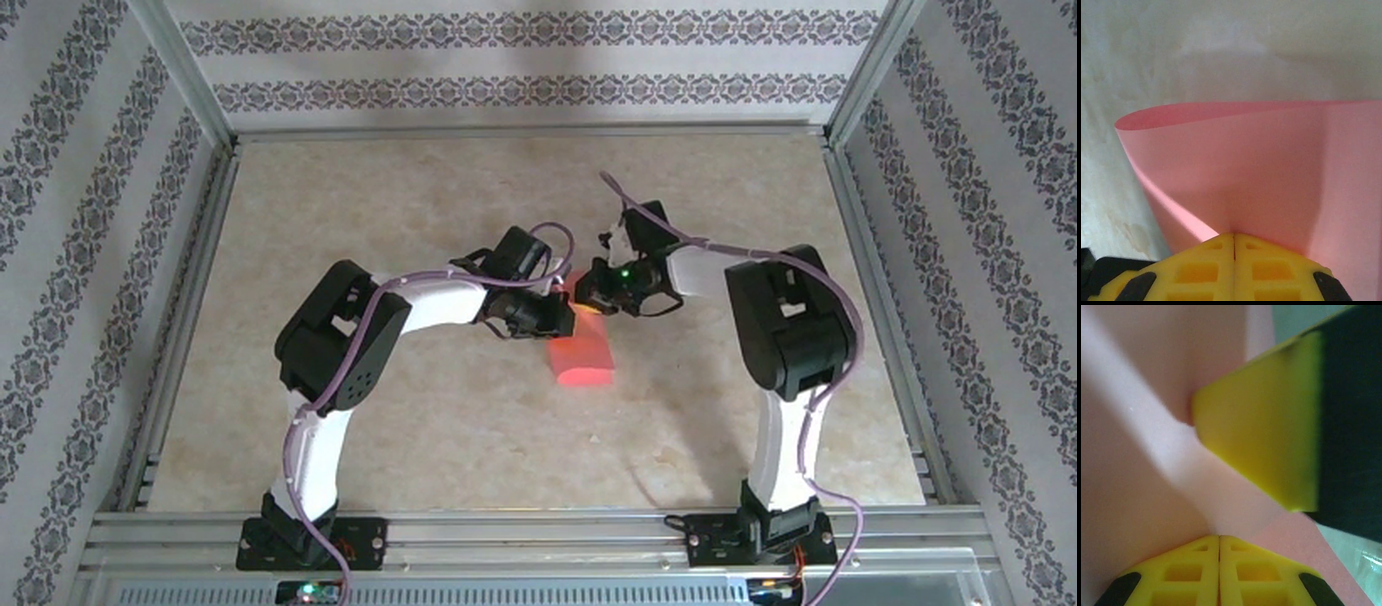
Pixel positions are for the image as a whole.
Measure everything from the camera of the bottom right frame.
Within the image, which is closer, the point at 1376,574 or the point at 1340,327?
the point at 1340,327

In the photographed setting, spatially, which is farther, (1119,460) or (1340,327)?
(1119,460)

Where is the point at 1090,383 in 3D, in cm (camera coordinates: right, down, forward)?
(-3.6, -1.8, 6.0)

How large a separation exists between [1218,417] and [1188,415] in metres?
0.023

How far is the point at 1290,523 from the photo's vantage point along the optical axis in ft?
0.411

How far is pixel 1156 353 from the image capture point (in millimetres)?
70

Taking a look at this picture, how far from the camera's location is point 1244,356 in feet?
0.302

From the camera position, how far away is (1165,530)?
0.262 feet

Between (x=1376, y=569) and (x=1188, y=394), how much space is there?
22.9 centimetres

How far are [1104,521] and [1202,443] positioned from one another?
3.6 cm

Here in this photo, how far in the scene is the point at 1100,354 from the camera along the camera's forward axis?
0.061 metres

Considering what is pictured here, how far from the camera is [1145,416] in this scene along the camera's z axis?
0.071m

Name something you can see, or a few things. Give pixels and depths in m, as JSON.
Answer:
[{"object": "paper", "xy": [1108, 468], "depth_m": 0.066}]

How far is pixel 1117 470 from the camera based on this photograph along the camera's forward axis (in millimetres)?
67

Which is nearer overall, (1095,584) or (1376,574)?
(1095,584)

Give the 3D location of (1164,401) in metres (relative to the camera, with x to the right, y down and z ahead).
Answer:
(-0.020, -0.016, 0.074)

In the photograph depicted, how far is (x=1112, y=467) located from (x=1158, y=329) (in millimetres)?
42

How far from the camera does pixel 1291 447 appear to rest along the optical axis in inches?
1.79
